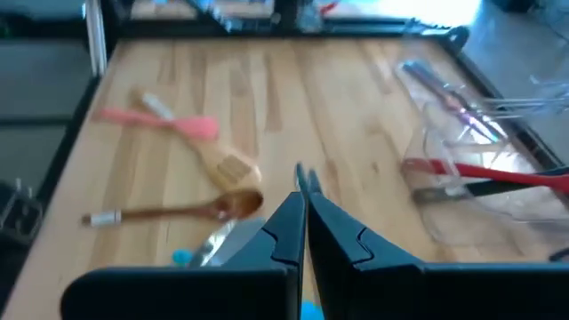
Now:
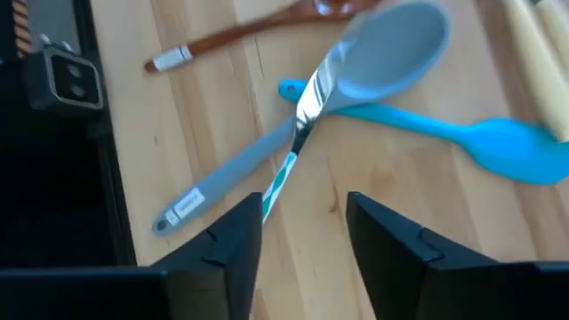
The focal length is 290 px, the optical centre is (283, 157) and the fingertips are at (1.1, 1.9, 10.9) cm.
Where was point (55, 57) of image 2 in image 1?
[18, 200]
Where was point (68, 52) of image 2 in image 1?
[28, 197]
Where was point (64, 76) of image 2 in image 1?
[16, 213]
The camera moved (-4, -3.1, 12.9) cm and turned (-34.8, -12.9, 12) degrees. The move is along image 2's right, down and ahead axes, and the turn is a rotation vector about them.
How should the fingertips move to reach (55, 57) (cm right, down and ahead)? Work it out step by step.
Match in image 1: (18, 200)
Lens distortion: small
With the camera's turn undone = (18, 200) rotated by (34.8, 12.9, -12) degrees = (106, 67)
Disparity in x = 106 − 55 = 51 px
Pixels from centre = 106 − 283 = -177 px
Depth = (focal length × move right − pixels from centre × move ahead) ÷ disparity = (290 × (-4) − (-177) × 12.9) ÷ 51 = (-1160 − (-2283.3)) ÷ 51 = 1123.3 ÷ 51 = 22.0 cm
Right of the camera ≈ -17.5 cm
Down from the camera ≈ -7.7 cm
From the fingertips = (right, down, depth) − fingertips = (-17.5, -7.7, 22.0) − (1.1, 1.9, 10.9) = (-18.6, -9.6, 11.1) cm
Would the fingertips close on that exact spot? no
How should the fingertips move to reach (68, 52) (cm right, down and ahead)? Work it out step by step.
Match in image 1: (28, 197)
Lens distortion: small
With the camera's turn undone = (28, 197) rotated by (34.8, 12.9, -12) degrees = (111, 63)
Disparity in x = 111 − 68 = 43 px
Pixels from centre = 111 − 283 = -172 px
Depth = (focal length × move right − pixels from centre × move ahead) ÷ disparity = (290 × (-4) − (-172) × 12.9) ÷ 43 = (-1160 − (-2218.8)) ÷ 43 = 1058.8 ÷ 43 = 24.6 cm
Right of the camera ≈ -18.5 cm
Down from the camera ≈ -9.1 cm
From the fingertips = (right, down, depth) − fingertips = (-18.5, -9.1, 24.6) − (1.1, 1.9, 10.9) = (-19.6, -11.0, 13.7) cm
Would the fingertips close on that exact spot? no
